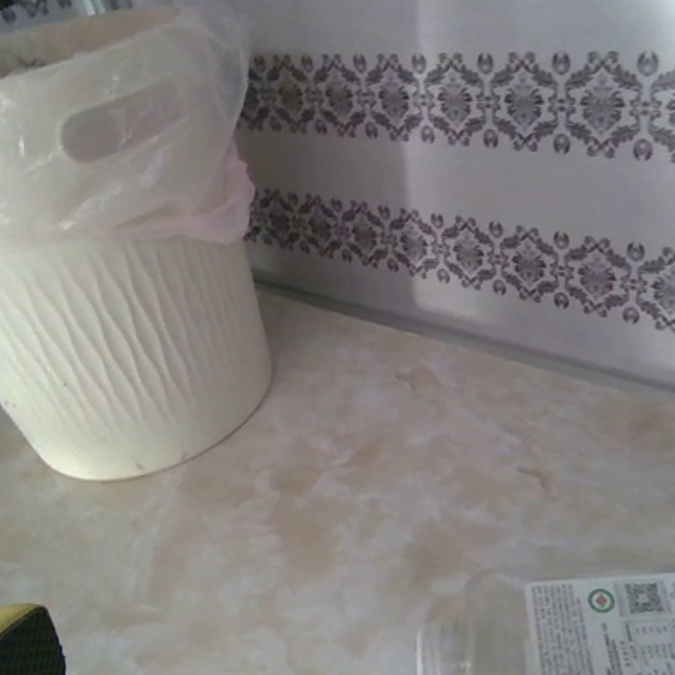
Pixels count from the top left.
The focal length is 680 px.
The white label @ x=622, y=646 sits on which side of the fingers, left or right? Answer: right
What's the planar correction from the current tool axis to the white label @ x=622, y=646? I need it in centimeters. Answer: right by 10.9 cm, down by 17.4 cm
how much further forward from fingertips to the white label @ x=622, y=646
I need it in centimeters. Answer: 15.9 cm
